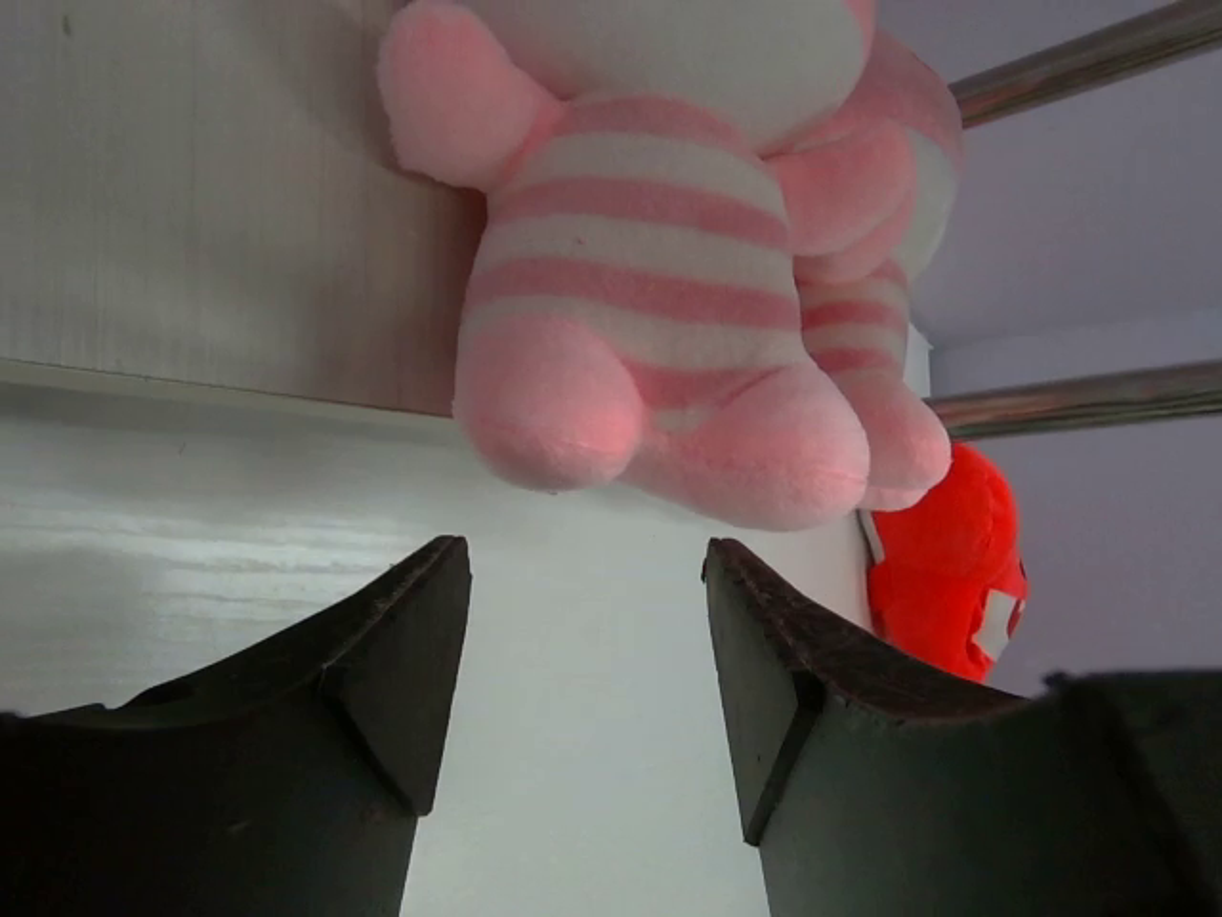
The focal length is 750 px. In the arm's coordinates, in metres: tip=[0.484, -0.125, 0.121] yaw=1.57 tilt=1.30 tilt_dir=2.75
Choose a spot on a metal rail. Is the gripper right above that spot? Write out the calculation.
Metal rail: at (995, 94)
Spot straight below the gripper: (298, 576)
Gap right in the image ~ 0.244 m
Gap up in the image ~ 0.235 m
Image right, in the arm's axes = (cos(yaw), sin(yaw)) = (cos(1.57), sin(1.57)) = (0.001, 1.000)
Image up, in the arm's axes = (-sin(yaw), cos(yaw)) = (-1.000, 0.001)
Move = gap right * image right + gap up * image up = 0.244 * (0.001, 1.000) + 0.235 * (-1.000, 0.001) = (-0.235, 0.244) m
Goal = tip + move = (0.484, -0.125) + (-0.235, 0.244) = (0.249, 0.119) m
Length of the move = sqrt((-0.235)**2 + 0.244**2) = 0.339 m
Lined up (within 0.02 m)? 0.339 >= 0.02, so no
